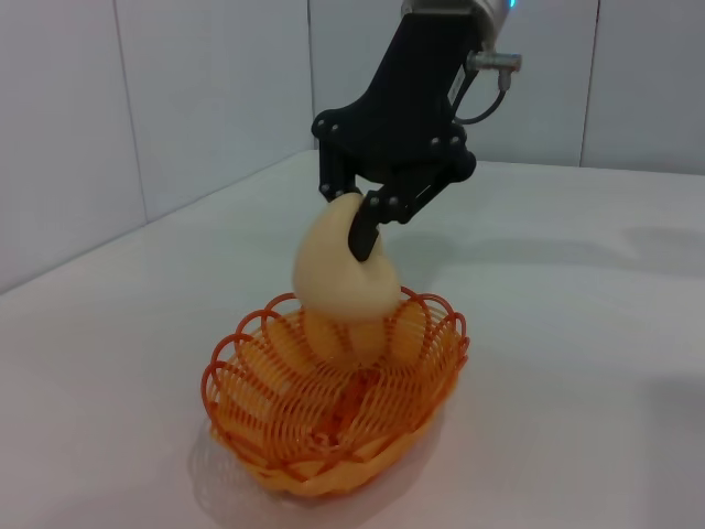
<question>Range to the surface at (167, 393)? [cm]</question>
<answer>41.4</answer>
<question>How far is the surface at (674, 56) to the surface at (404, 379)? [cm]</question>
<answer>62.6</answer>
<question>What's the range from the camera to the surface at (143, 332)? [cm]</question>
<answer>48.8</answer>
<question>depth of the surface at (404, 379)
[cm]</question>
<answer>40.7</answer>
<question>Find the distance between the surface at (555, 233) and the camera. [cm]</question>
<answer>66.4</answer>
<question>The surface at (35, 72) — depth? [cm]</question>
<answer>54.6</answer>
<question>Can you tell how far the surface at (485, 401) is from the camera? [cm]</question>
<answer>40.3</answer>
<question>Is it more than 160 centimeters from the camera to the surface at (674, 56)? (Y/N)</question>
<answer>N.</answer>
